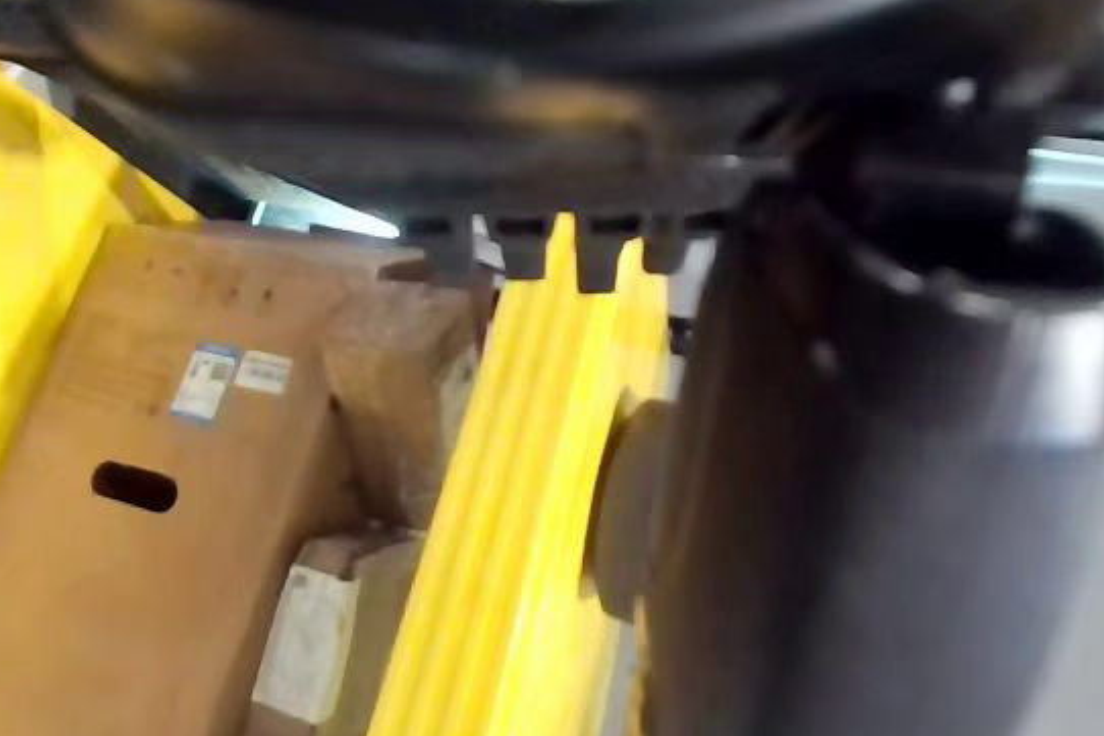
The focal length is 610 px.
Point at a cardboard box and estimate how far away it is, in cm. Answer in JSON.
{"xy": [402, 357], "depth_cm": 42.4}
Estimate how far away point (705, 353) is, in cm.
6.5
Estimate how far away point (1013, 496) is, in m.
0.048
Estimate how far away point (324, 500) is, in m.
0.463
